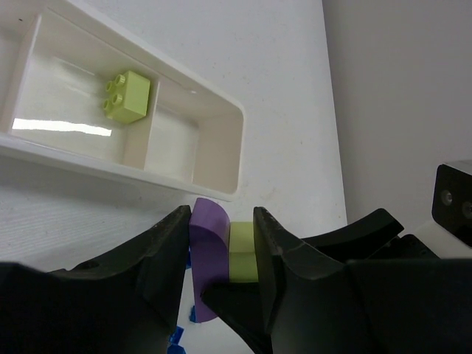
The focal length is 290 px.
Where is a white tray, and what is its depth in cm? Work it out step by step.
Position in the image: (63, 49)
Edges: (103, 177), (129, 33)
Size in the image = √((129 − 103)² + (177 − 33)²) = 146 px
Real size ≈ 9.9 cm
Distance = focal length × real size / size in the image = 290 × 9.9 / 146 = 19.7 cm
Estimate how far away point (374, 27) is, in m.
0.60
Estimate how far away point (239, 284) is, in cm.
14.7
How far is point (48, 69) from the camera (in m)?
0.21
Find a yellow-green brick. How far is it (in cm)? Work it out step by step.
Position in the image: (243, 267)
Edges: (243, 222), (243, 282)
Size in the image = 282 − 222 = 60 px
Real size ≈ 3.1 cm
Distance = focal length × real size / size in the image = 290 × 3.1 / 60 = 15.0 cm
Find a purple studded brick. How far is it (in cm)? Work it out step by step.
Position in the image: (209, 225)
Edges: (191, 260), (228, 260)
Size in the image = 228 − 191 = 37 px
Real size ≈ 1.8 cm
Distance = focal length × real size / size in the image = 290 × 1.8 / 37 = 14.1 cm
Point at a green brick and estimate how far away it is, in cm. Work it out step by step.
Position in the image: (125, 106)
Edges: (122, 122), (130, 71)
Size in the image = √((130 − 122)² + (122 − 71)²) = 52 px
Real size ≈ 4.1 cm
Distance = focal length × real size / size in the image = 290 × 4.1 / 52 = 22.9 cm
